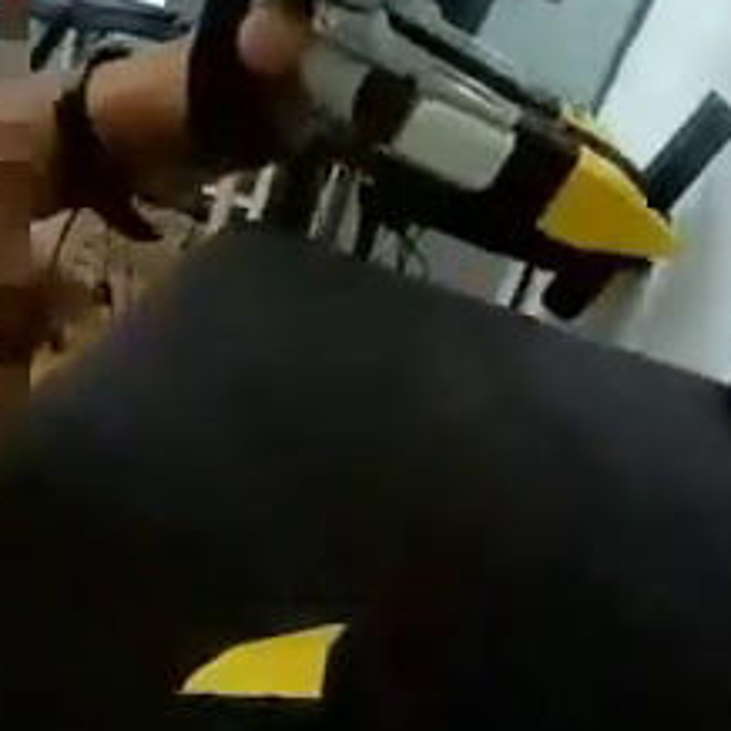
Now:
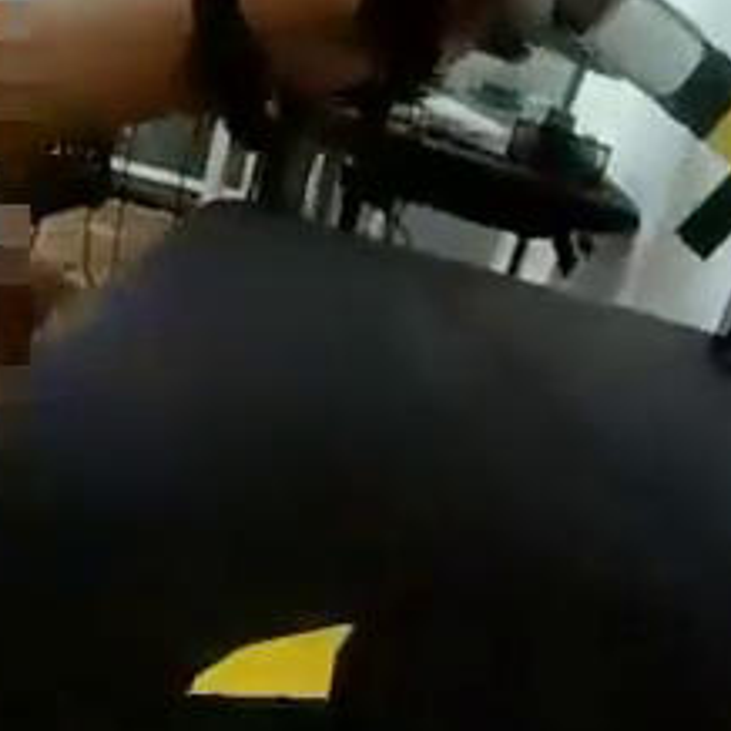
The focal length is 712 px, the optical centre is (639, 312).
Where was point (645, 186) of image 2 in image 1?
hidden
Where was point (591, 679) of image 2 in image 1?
out of view
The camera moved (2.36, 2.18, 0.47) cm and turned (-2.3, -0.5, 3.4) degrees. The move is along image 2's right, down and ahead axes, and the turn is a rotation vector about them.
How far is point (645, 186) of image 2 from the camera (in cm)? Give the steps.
In image 1: hidden, so can't triangulate
Depth by eye ≈ 153.2 cm
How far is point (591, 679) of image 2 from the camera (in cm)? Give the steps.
In image 1: out of view, so can't triangulate
Depth by eye ≈ 29.7 cm
